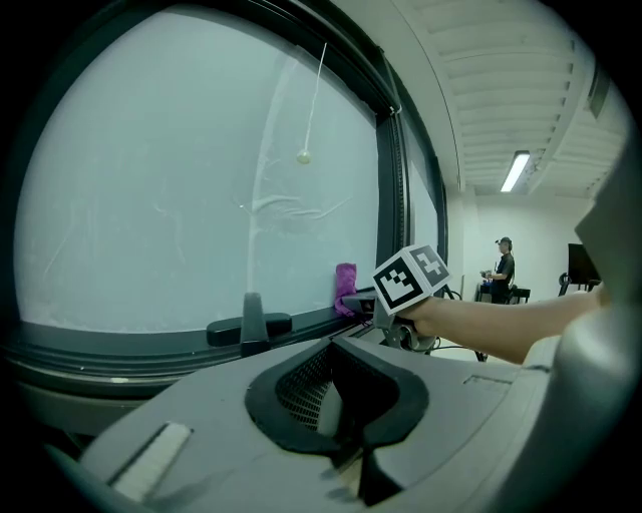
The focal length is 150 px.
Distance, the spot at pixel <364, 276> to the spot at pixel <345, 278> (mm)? approx. 135 millimetres
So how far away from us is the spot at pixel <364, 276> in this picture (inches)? approx. 17.0 inches
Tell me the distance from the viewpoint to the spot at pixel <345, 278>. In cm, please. approx. 31.9 centimetres
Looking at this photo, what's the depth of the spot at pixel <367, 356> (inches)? approx. 3.0 inches
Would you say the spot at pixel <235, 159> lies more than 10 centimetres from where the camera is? yes
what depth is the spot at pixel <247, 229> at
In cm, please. approx. 20.9 centimetres
